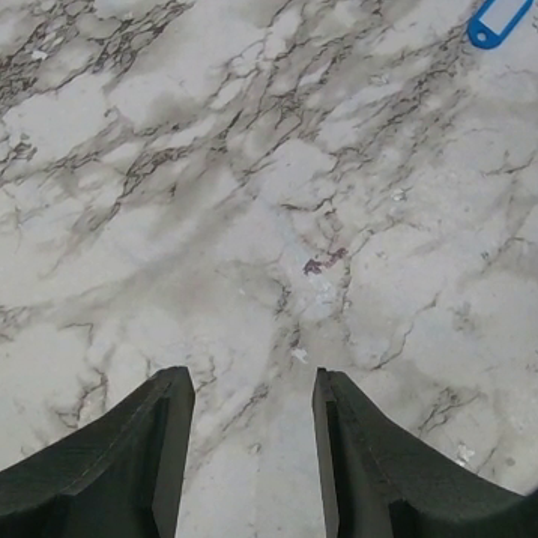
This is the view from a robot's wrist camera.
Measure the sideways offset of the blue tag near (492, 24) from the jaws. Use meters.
Right: 0.129 m
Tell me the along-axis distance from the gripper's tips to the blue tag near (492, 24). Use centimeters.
25.8 cm
